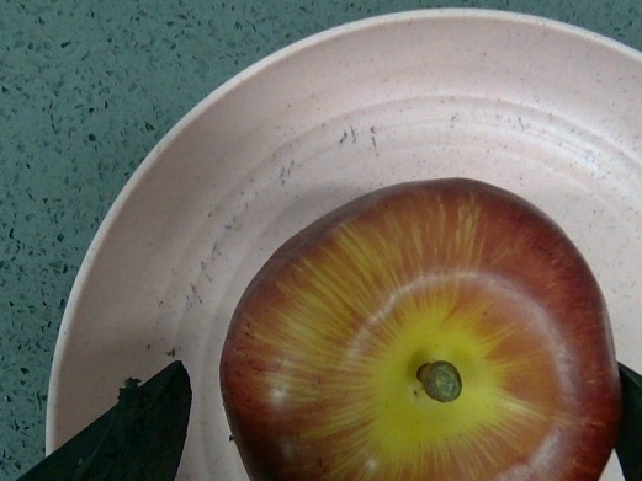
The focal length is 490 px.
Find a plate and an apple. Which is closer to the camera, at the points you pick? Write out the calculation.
Plate: at (322, 149), depth: about 14.9 cm
Apple: at (425, 381), depth: about 7.9 cm
Depths: 7.9 < 14.9
Answer: apple
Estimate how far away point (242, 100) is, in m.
0.134
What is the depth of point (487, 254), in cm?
8.3
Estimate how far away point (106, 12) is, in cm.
16.4
